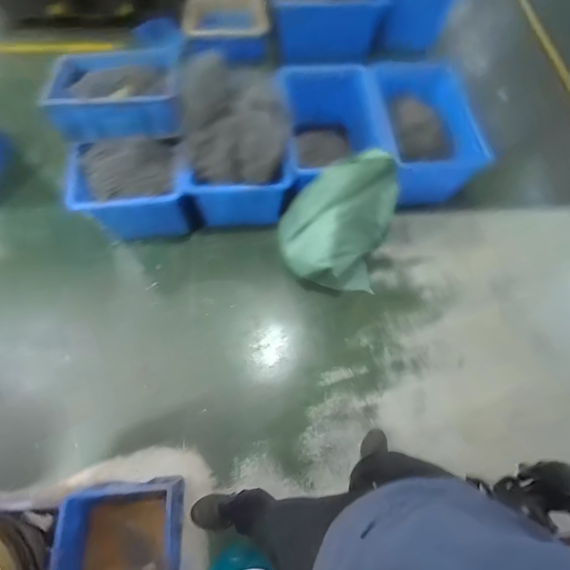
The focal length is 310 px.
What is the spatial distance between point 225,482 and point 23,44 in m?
2.749

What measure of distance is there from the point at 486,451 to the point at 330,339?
0.658m

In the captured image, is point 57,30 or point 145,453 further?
point 57,30

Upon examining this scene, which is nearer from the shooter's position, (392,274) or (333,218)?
(333,218)

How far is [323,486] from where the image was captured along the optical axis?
1163 millimetres

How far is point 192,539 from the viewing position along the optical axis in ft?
3.679

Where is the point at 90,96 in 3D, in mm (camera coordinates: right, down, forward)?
(-709, -688, 1124)

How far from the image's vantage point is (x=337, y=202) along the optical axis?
1.255 m

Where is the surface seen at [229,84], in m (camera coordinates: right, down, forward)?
(-0.197, -0.712, 1.095)

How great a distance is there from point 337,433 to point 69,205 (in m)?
1.429

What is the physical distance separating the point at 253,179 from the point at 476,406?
132.3 cm

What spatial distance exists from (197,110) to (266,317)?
2.865 feet

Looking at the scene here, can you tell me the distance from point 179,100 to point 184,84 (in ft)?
0.185

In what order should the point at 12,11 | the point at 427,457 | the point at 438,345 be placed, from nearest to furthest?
the point at 427,457, the point at 438,345, the point at 12,11

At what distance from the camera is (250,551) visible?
98.9 centimetres

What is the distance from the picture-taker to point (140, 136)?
3.944 ft

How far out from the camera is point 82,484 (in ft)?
3.724

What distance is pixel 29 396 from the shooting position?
1236 mm

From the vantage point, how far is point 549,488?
566 millimetres

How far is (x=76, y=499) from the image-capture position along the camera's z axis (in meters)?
0.989

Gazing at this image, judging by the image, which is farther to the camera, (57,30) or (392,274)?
(57,30)

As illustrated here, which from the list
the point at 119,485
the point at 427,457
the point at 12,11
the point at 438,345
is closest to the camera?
the point at 119,485

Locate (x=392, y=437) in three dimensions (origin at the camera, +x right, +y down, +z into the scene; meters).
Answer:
(0.424, 0.603, 1.213)
